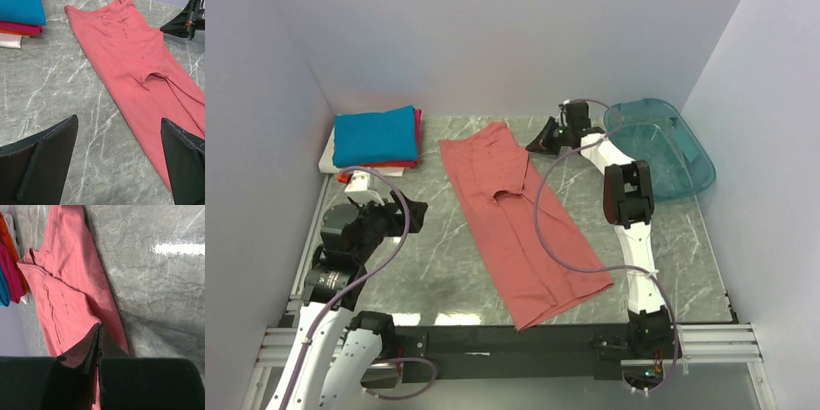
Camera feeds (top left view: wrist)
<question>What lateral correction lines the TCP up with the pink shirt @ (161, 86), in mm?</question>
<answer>Roughly 104 millimeters to the right for the pink shirt @ (161, 86).</answer>
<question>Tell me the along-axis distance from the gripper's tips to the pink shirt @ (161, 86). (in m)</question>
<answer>0.26 meters ahead.</answer>
